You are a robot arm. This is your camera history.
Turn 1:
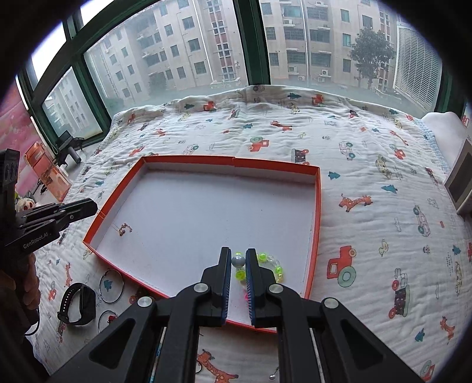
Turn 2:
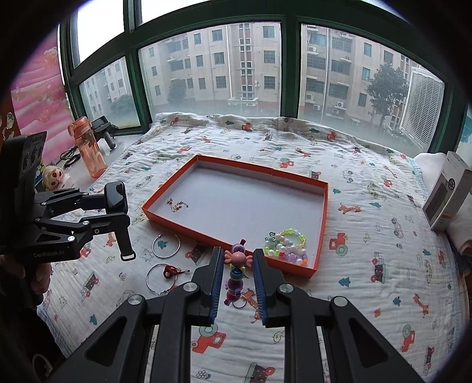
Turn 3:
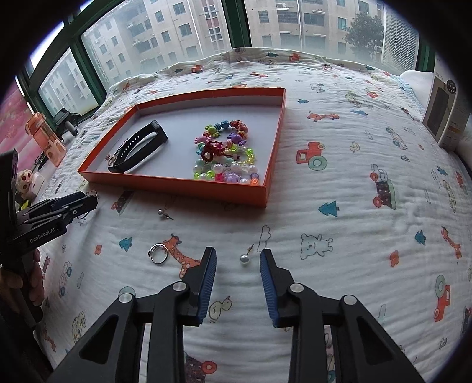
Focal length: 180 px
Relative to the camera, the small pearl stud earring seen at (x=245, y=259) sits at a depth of thirteen centimetres.
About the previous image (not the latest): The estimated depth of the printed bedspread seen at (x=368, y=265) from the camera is twenty-two centimetres.
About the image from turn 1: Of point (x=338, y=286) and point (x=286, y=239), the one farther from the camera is point (x=286, y=239).
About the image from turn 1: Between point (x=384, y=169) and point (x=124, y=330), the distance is thirty-five centimetres.
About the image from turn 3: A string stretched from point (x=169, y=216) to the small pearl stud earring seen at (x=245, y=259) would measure eight centimetres.
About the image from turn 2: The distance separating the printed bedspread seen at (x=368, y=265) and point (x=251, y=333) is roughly twenty centimetres.
